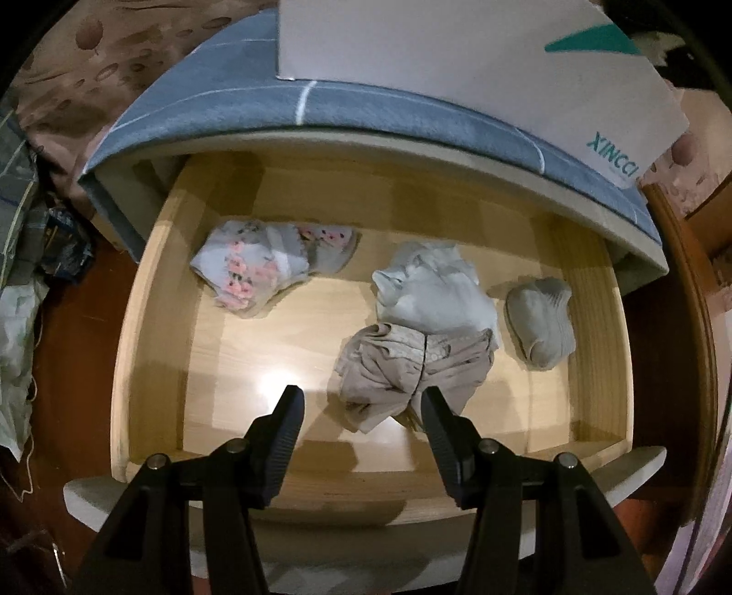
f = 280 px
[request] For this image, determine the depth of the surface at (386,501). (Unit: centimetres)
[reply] Roughly 12.9 centimetres.
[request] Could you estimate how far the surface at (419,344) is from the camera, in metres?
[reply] Roughly 0.184 metres.
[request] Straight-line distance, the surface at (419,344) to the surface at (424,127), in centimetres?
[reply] Roughly 13.2 centimetres.
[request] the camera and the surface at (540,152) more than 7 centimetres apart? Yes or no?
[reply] Yes.
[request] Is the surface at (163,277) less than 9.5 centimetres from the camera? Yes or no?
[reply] No.
